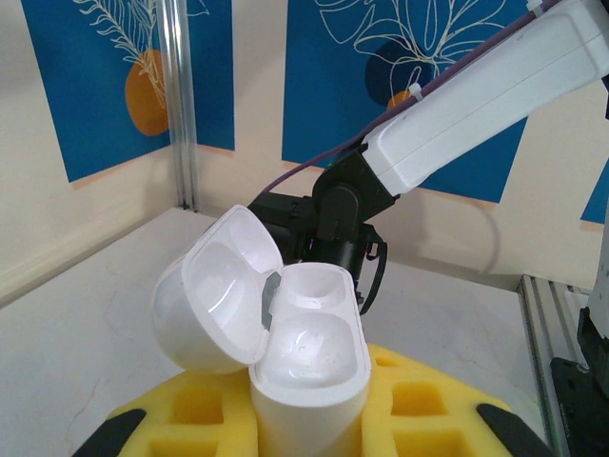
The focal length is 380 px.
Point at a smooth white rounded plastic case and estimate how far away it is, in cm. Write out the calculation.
Location: (297, 337)
Opposite edges: (191, 248), (359, 413)
Size in the image = sqrt((359 - 191)^2 + (413 - 248)^2) = 235 px
True size: about 4.1 cm
Distance from the camera = focal length * true size / size in the image = 380 * 4.1 / 235 = 6.6 cm
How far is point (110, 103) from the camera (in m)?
0.649
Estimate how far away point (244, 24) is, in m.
0.684
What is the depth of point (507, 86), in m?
0.266
